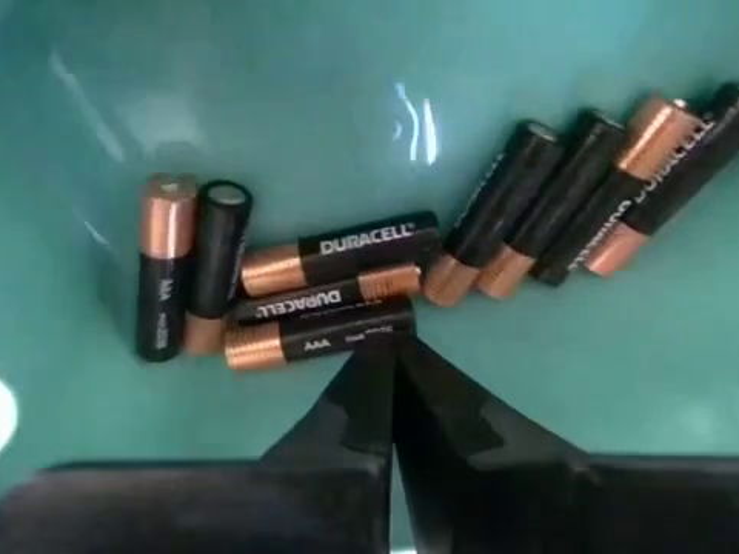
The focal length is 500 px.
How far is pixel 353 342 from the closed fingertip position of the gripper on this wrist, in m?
0.02

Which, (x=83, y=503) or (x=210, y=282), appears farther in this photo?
(x=210, y=282)

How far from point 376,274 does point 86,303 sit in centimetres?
7.7

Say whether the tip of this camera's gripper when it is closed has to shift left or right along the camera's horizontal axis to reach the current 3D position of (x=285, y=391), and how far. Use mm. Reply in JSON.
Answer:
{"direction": "left", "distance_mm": 27}

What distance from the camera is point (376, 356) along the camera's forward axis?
0.09m

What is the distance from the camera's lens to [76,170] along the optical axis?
0.394 feet

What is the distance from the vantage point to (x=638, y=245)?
0.13 metres

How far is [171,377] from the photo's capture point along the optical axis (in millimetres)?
135

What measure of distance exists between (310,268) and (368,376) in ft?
0.15

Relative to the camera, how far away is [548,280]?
0.421 feet

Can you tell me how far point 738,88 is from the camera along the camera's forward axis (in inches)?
4.65

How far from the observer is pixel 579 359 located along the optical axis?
5.34 inches

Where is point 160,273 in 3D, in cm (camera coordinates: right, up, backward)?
(-5.0, 0.1, -11.7)

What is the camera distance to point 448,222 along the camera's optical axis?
12.6 cm

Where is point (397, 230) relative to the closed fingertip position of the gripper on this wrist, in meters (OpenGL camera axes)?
(0.002, 0.030, -0.012)

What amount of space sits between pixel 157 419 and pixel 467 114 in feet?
0.38

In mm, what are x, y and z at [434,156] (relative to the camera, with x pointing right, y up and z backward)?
(15, 29, -122)

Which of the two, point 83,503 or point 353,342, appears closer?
point 83,503

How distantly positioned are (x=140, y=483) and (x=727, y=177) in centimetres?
14.3

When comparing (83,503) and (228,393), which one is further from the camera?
(228,393)

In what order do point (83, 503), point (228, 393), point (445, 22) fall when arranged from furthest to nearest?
point (228, 393)
point (445, 22)
point (83, 503)

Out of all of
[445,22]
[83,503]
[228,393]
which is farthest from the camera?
[228,393]

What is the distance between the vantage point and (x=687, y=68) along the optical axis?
11.9cm

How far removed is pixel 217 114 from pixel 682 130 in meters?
0.11

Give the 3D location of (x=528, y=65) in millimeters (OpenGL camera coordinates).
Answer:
(37, 49, -118)

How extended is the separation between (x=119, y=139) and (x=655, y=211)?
13.0cm

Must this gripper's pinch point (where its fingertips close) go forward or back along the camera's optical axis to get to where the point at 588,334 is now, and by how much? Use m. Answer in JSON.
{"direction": "forward", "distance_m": 0.025}
